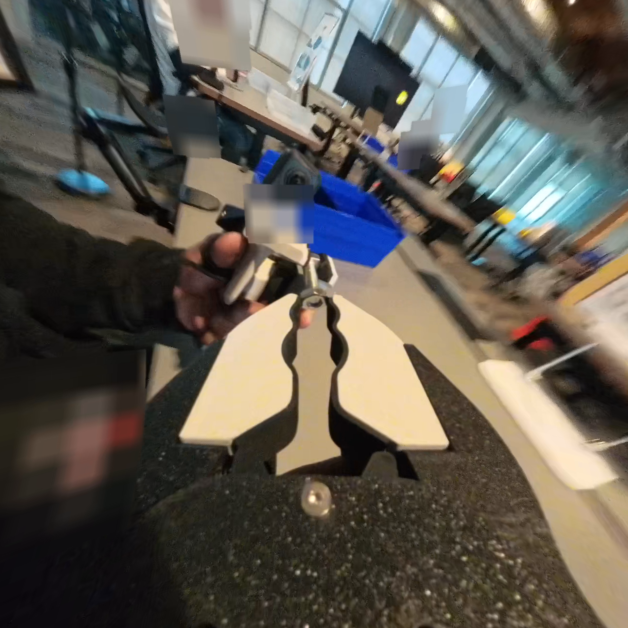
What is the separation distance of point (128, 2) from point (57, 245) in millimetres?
4070

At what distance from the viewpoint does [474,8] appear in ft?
13.750

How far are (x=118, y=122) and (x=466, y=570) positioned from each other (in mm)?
3192

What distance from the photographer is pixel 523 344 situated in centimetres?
184.9

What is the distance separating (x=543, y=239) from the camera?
3497 mm

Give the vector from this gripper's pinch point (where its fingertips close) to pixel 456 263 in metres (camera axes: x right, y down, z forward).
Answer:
(2.042, -0.718, 3.632)

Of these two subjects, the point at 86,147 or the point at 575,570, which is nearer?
the point at 575,570

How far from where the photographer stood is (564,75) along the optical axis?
438.4cm

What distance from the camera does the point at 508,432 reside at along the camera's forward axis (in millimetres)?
400

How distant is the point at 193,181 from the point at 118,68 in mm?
4400

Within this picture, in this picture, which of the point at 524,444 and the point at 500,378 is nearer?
the point at 524,444

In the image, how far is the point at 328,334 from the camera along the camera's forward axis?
38.5 centimetres

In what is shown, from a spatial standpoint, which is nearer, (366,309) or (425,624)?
(425,624)

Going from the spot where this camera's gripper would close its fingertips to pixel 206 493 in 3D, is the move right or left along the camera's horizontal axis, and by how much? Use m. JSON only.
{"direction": "left", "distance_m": 0.019}

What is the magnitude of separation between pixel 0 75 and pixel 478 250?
5.006 m

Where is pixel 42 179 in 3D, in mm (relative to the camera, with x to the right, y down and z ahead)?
(-1521, -756, 1477)

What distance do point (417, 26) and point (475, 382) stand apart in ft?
23.802

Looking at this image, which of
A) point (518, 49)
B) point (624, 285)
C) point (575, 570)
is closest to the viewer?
point (575, 570)

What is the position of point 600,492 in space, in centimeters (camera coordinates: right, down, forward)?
(42.2, 26.3, 38.8)

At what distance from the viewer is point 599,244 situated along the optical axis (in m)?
4.973

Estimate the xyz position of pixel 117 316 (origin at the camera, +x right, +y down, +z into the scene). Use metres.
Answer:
(-0.188, 0.002, 0.252)

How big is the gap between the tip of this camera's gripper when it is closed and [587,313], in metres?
0.608

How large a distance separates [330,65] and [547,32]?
11.110 feet

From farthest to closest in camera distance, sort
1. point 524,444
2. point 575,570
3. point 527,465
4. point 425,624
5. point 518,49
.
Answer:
point 518,49, point 524,444, point 527,465, point 575,570, point 425,624

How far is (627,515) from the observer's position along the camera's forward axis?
37.9 cm

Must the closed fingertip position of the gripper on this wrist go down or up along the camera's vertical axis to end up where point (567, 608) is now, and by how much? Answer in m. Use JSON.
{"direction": "down", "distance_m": 0.055}

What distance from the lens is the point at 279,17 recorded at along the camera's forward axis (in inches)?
186.09
